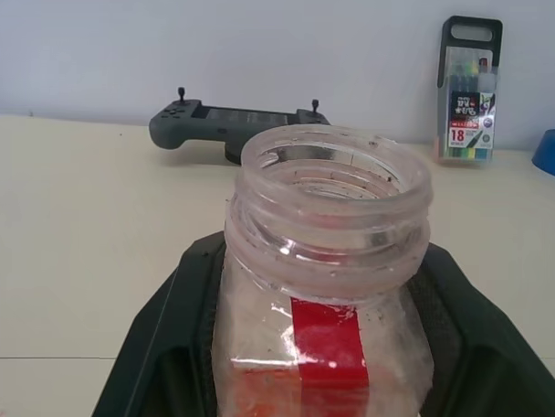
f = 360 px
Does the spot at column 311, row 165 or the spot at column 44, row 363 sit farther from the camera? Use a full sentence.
In terms of distance to the camera, between the spot at column 311, row 165 and the spot at column 44, row 363 the larger belongs to the spot at column 44, row 363.
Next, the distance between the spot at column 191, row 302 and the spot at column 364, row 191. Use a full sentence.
distance from the spot at column 191, row 302 to the spot at column 364, row 191 is roughly 4.6 cm
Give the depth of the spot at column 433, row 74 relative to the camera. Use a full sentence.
Seen from the camera, the spot at column 433, row 74 lies at a depth of 53.5 cm.
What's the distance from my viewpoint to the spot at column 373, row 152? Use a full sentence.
Looking through the camera, the spot at column 373, row 152 is about 8.5 cm away.
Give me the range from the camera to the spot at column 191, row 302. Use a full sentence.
In camera coordinates, the spot at column 191, row 302 has a depth of 6.6 cm.
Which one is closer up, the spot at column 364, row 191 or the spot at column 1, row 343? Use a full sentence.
Of the spot at column 364, row 191 and the spot at column 1, row 343, the shallower in depth is the spot at column 364, row 191.
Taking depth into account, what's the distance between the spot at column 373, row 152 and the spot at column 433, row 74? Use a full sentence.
The Euclidean distance from the spot at column 373, row 152 to the spot at column 433, row 74 measures 53.1 cm.
